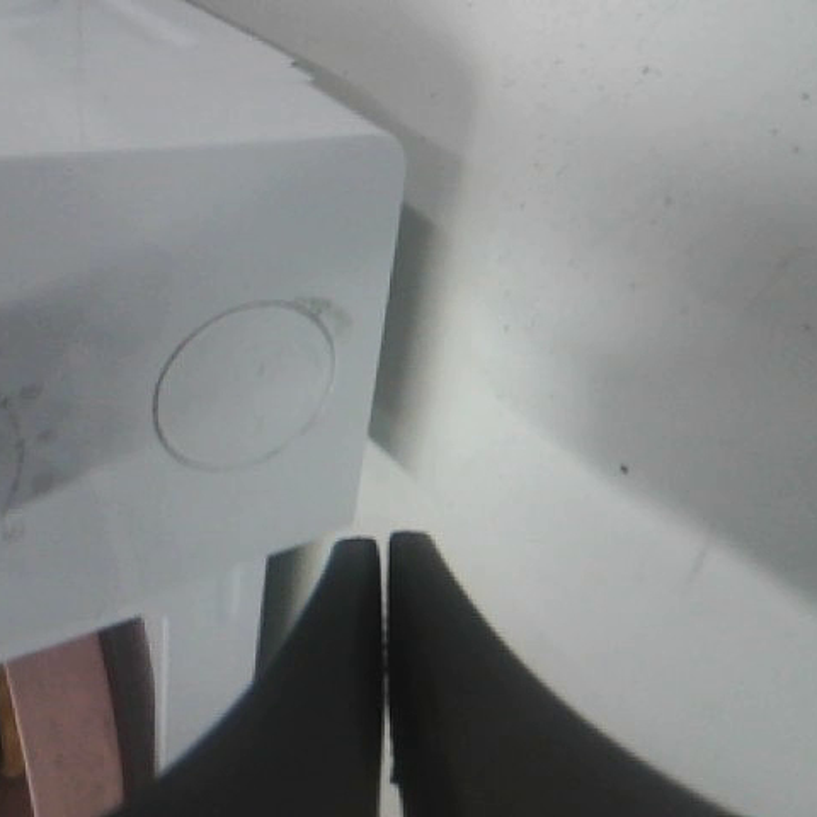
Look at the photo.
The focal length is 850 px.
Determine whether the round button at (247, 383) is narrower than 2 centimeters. No.
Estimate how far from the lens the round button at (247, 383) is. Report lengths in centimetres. The round button at (247, 383) appears at a camera distance of 14.6 centimeters.
